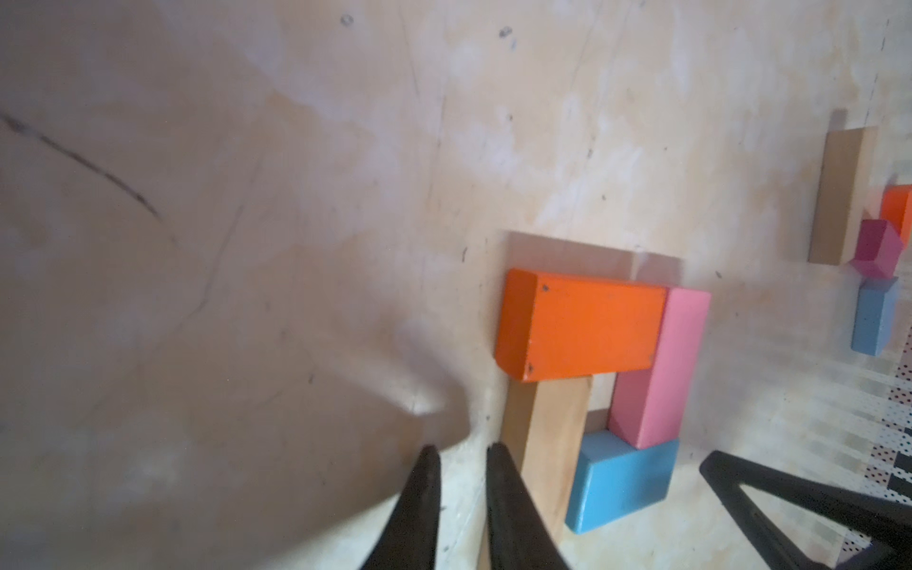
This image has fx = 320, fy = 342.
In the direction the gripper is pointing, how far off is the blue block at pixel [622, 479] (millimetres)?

17

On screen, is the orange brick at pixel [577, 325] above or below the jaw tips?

above

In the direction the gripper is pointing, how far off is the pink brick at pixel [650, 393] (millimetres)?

29

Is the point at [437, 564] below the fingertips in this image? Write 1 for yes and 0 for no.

1

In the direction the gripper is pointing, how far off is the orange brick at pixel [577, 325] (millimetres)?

19

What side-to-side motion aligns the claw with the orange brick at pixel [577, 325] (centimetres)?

3.5 right

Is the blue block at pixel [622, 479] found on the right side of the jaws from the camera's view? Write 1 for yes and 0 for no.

1

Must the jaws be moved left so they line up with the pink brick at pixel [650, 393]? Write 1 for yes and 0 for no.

0

